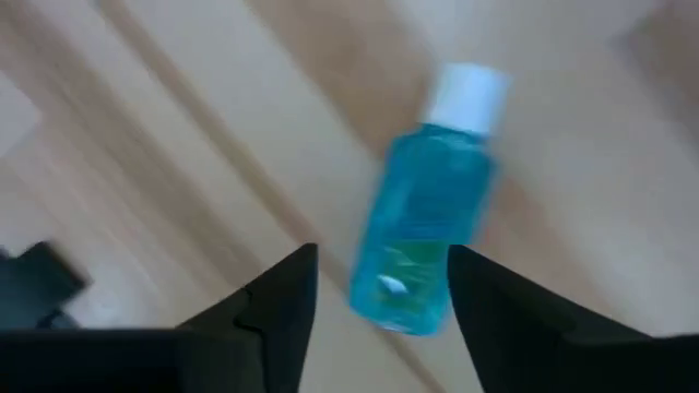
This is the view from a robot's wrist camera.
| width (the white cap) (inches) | 1 |
